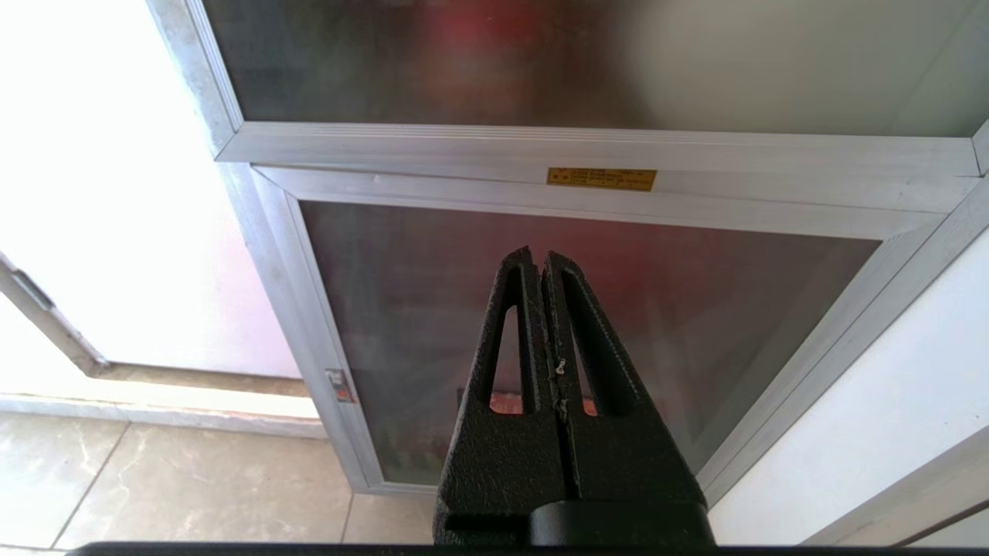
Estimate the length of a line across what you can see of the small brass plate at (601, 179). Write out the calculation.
True size ≈ 8.9 cm
Edges: (546, 178), (654, 180)
Size in pixels = sqrt((654 - 546)^2 + (180 - 178)^2) = 108 px
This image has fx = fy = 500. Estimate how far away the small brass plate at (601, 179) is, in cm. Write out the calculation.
Depth = focal length * true size / size in pixels = 500 * 8.9 / 108 = 41.2 cm
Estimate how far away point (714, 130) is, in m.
0.380
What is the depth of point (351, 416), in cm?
78.2
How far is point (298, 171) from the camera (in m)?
0.429
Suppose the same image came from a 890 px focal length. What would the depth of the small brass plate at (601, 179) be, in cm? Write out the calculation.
Depth = focal length * true size / size in pixels = 890 * 8.9 / 108 = 73.3 cm
